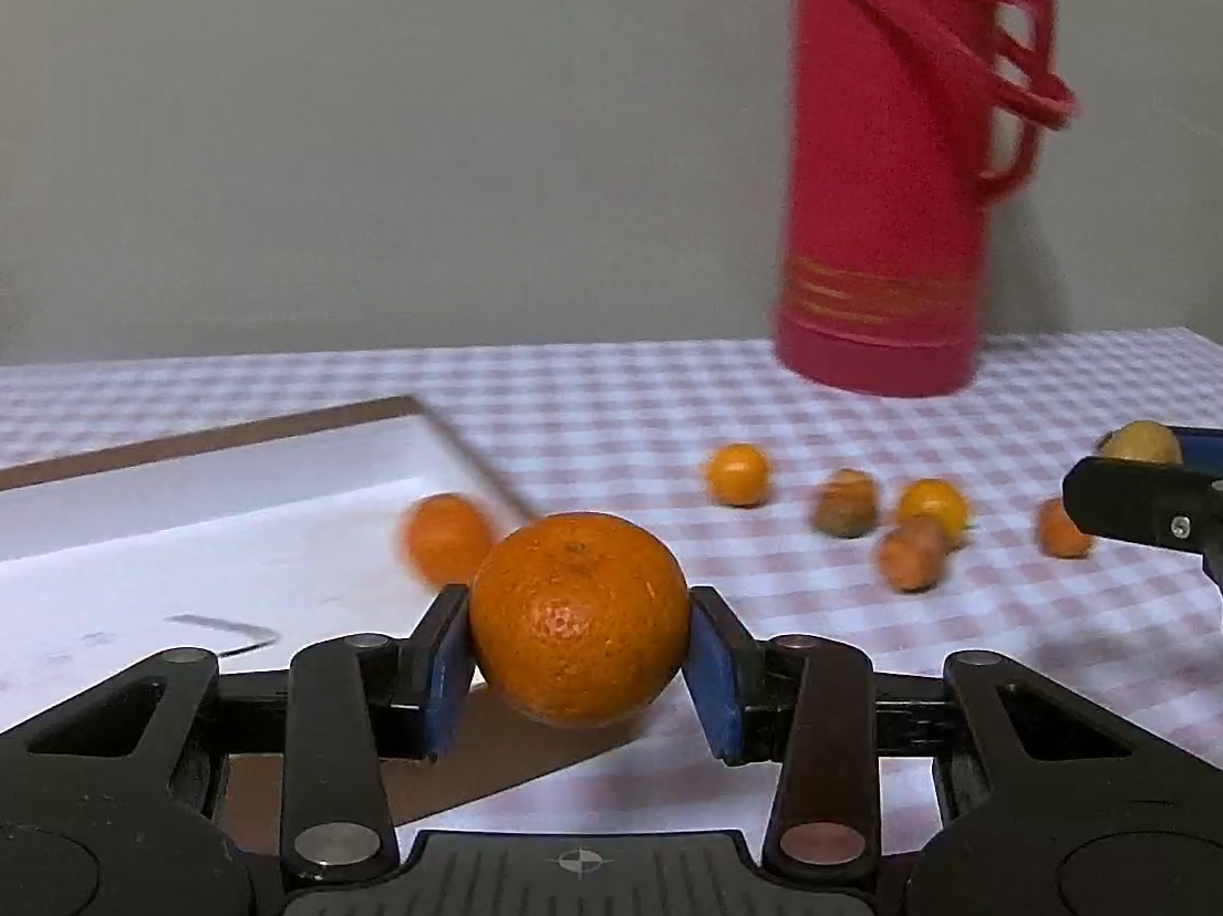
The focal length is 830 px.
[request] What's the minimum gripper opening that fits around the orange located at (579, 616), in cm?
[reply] around 3.7 centimeters
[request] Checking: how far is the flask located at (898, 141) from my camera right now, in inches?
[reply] around 18.3 inches
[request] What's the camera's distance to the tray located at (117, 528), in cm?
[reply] around 34.0 centimeters
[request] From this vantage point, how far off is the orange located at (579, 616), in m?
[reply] around 0.130 meters
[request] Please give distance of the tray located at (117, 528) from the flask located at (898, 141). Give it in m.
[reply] around 0.481 meters
